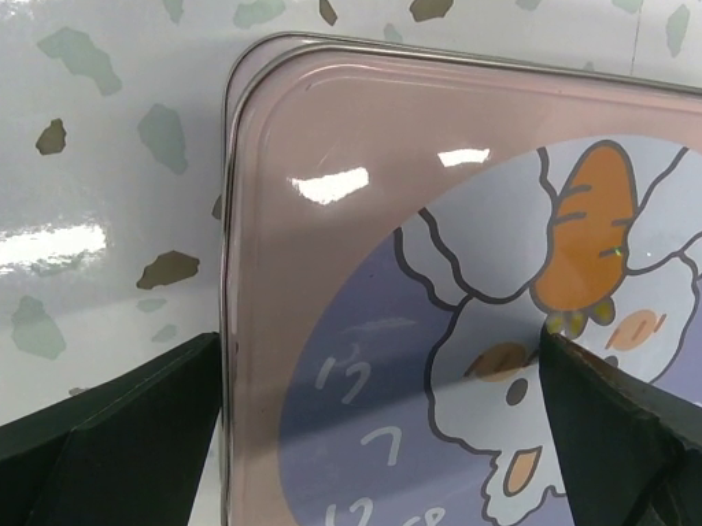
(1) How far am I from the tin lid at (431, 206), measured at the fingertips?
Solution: 4.9 centimeters
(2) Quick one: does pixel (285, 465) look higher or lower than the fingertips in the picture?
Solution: lower
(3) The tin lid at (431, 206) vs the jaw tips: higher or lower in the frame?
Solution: higher
